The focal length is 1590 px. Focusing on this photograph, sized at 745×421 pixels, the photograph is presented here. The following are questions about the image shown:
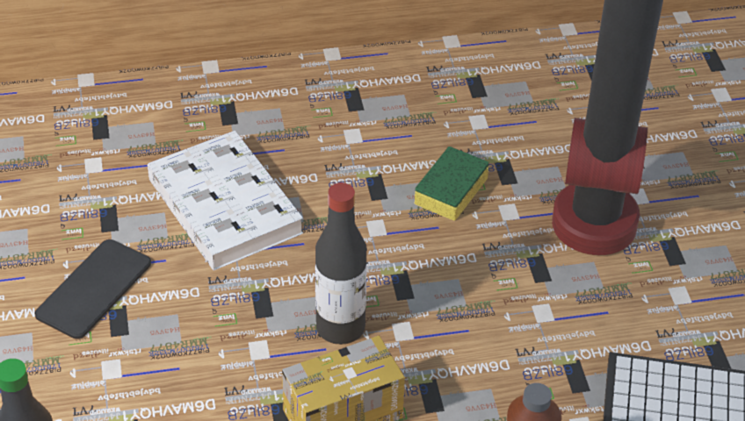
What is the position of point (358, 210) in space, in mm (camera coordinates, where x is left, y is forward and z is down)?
(18, 2075, 1)

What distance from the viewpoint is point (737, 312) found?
1.964 metres

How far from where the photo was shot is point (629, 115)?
6.118 ft

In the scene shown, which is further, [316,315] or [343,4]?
[343,4]

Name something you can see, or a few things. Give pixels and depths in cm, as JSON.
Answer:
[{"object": "phone", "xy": [92, 288], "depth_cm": 196.2}, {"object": "sponge", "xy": [452, 182], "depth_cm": 207.1}]

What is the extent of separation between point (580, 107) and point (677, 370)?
0.486m

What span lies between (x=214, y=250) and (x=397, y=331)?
0.252 m

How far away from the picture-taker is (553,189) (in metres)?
2.109

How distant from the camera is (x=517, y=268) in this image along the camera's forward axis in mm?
2009

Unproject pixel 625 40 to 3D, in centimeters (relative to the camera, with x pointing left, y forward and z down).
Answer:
(-27.9, 175.9, -18.8)

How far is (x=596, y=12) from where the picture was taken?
2.347 meters

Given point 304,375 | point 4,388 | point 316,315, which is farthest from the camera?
point 316,315

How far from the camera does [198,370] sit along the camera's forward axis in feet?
6.188

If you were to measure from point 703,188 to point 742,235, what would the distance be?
0.310 ft

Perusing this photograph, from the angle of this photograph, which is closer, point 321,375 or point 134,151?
point 321,375

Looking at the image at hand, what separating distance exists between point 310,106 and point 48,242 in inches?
16.54

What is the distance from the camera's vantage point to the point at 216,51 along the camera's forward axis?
226.9cm

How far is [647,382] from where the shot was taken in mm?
1865
